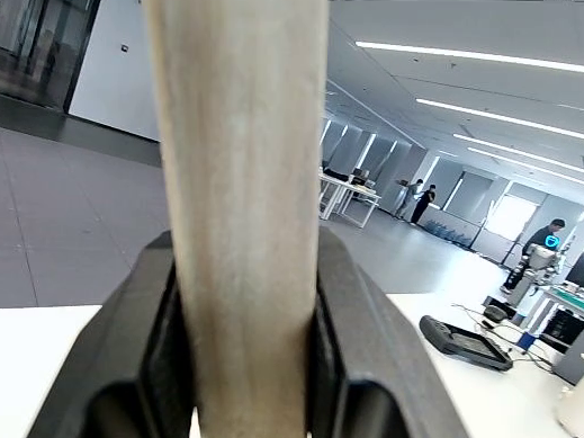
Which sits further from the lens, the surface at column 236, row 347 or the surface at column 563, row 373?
Farther: the surface at column 563, row 373
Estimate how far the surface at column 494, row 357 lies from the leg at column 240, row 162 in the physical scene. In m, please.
The distance is about 0.958 m.
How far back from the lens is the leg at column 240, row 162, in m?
Its depth is about 0.055 m.
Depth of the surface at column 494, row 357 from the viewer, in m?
About 0.822 m from the camera.
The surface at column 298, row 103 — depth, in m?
That's 0.055 m.
